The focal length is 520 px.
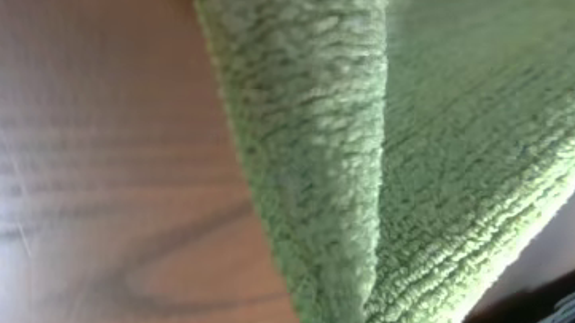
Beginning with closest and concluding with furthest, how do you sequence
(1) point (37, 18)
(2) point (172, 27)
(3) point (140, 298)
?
(1) point (37, 18), (2) point (172, 27), (3) point (140, 298)

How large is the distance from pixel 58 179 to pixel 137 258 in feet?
0.17

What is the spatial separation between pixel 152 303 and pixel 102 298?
0.02 meters

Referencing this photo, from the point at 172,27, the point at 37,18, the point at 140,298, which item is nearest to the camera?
the point at 37,18

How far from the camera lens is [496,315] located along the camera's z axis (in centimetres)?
46.9

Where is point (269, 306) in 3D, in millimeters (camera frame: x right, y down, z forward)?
(-9, 78, 278)

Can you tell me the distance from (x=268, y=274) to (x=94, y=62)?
142mm

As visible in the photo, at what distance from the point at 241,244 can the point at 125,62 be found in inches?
4.15

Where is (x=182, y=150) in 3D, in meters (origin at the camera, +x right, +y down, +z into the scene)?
(-0.039, -0.004, 0.198)

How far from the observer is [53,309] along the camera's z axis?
202 millimetres

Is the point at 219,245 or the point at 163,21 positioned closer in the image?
the point at 163,21

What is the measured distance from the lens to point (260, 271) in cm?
25.9

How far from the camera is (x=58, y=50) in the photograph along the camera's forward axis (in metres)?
0.16

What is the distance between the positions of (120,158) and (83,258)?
1.72 inches

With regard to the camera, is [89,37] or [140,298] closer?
[89,37]

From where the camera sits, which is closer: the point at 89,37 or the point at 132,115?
the point at 89,37

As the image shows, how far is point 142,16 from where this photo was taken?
165 mm

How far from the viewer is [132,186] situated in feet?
0.64

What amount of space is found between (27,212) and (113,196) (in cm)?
2.8

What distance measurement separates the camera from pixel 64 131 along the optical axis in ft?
0.56

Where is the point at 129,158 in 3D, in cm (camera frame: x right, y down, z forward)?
(-5.6, -0.1, 18.8)

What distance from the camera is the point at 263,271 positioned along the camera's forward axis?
0.26 metres

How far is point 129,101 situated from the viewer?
0.579 feet
